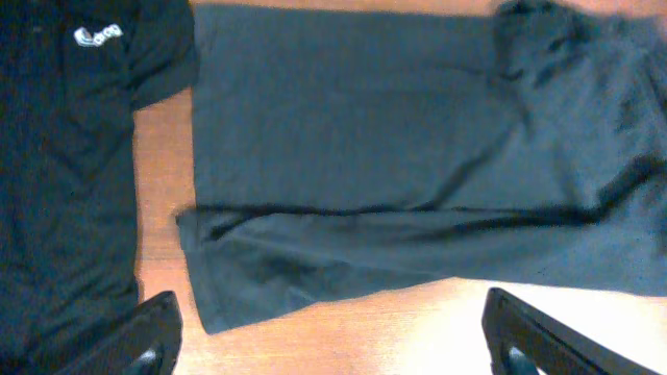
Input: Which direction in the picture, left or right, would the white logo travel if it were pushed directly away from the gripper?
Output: left
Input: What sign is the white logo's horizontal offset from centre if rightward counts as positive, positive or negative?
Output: negative
